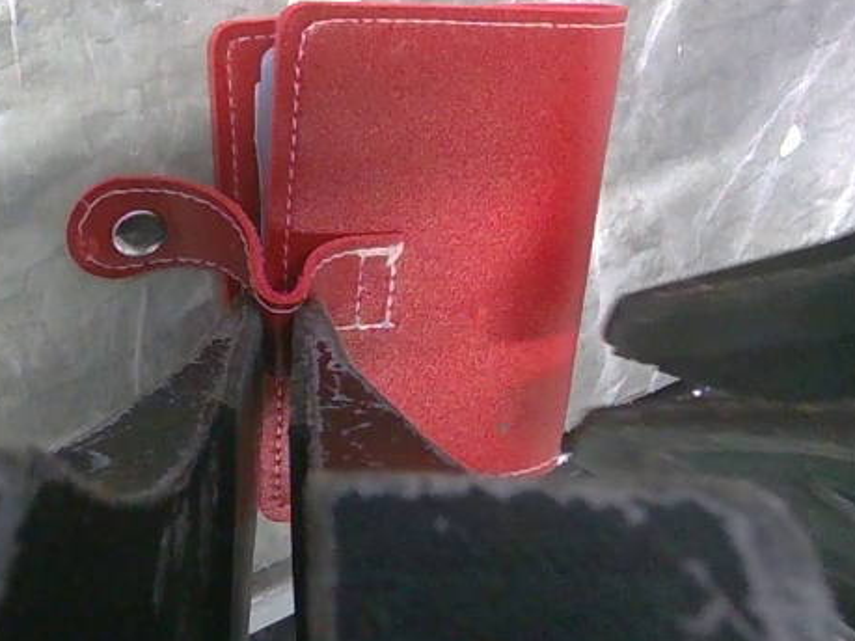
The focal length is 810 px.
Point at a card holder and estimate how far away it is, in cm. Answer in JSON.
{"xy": [423, 218], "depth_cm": 14.8}
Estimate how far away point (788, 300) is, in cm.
14.2
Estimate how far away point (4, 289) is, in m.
0.139
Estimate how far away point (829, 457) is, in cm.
11.0
